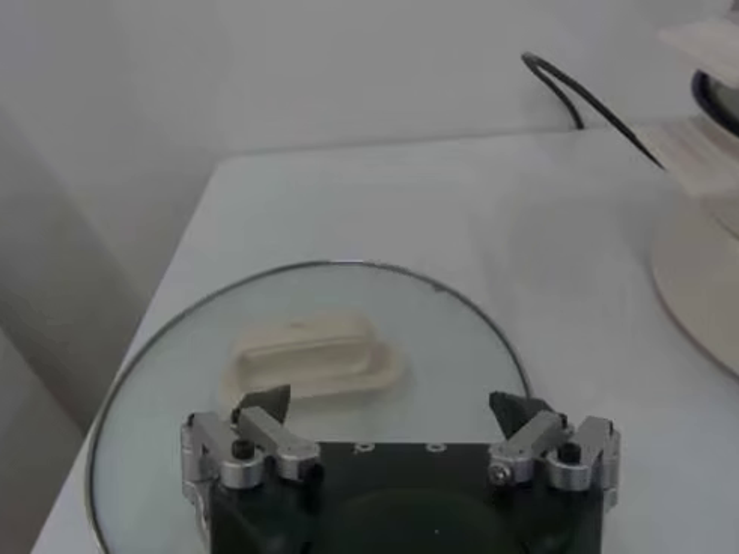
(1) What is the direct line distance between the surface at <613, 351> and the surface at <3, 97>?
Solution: 66.4 cm
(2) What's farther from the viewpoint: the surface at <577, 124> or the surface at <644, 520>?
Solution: the surface at <577, 124>
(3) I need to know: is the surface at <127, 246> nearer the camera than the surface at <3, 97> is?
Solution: no
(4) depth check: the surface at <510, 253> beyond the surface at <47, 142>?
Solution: no
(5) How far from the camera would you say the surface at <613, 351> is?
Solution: 35.1 cm
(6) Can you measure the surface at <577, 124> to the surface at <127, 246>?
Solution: 61.2 cm
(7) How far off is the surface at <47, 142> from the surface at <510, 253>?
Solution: 54.4 cm
